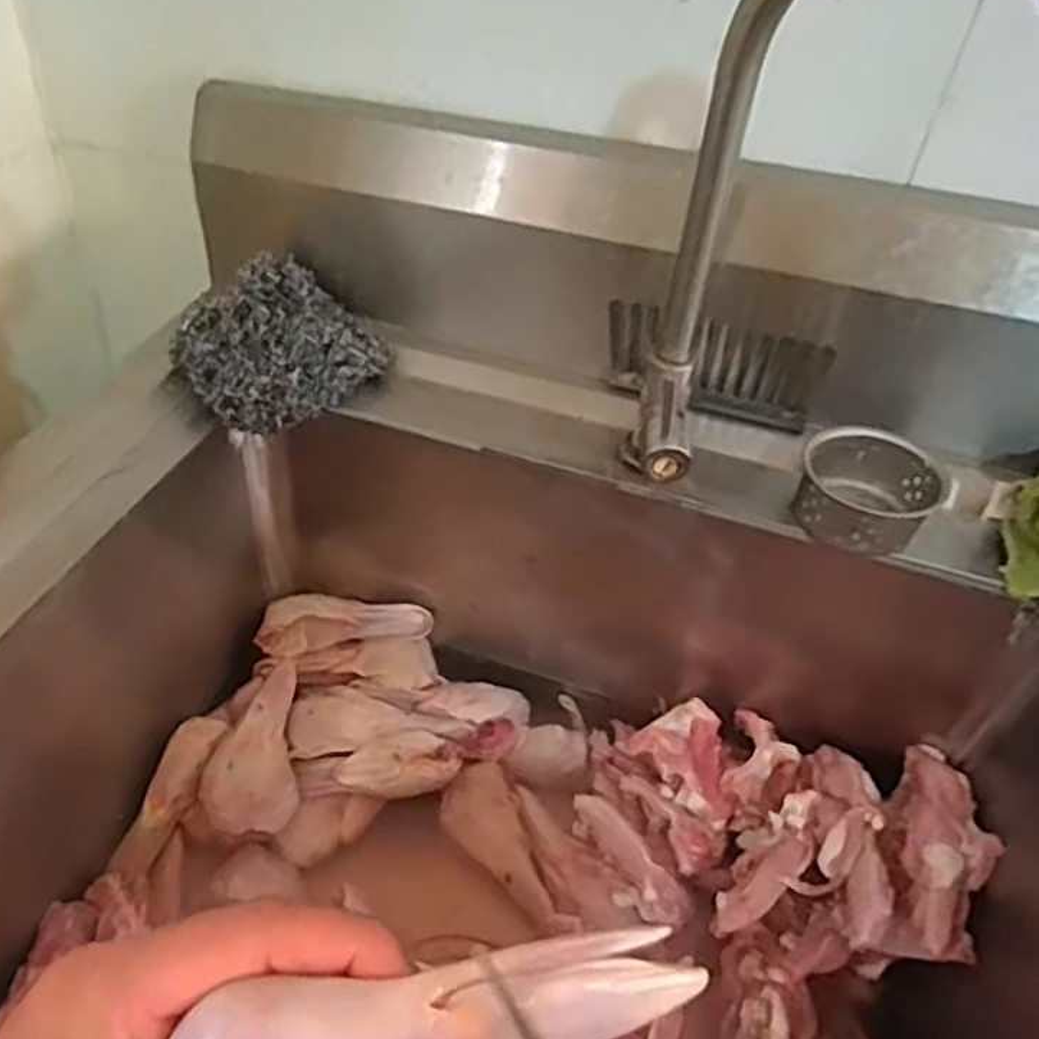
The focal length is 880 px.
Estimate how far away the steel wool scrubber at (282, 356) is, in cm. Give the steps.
Opposite edges: (202, 410), (337, 297)
True size ≈ 11.3 cm
Apparent size = √((337 - 202)² + (410 - 297)²) = 176 px
Depth = focal length × true size / apparent size = 880 × 11.3 / 176 = 56.5 cm
